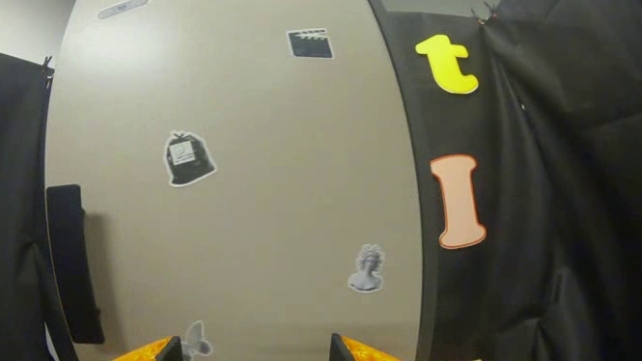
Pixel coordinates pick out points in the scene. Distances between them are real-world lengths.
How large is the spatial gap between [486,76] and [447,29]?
23.5 cm

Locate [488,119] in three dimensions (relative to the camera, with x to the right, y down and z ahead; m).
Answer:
(0.552, -0.245, 0.924)

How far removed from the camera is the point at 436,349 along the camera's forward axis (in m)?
0.820

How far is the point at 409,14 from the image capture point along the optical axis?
0.992 m

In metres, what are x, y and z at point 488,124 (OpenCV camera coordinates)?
(0.552, -0.223, 0.921)

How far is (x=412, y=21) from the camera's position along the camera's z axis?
0.985 metres

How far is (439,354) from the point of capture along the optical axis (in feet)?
2.683

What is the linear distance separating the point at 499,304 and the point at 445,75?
2.714 ft

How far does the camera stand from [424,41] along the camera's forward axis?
3.181 feet

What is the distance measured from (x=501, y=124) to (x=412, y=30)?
45.4cm

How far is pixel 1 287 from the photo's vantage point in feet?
1.314

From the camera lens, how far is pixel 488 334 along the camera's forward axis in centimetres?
82.4

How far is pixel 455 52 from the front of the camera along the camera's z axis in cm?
96.1

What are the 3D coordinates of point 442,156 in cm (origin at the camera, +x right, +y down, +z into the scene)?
(36.5, -9.2, 90.3)

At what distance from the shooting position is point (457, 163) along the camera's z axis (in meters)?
0.903
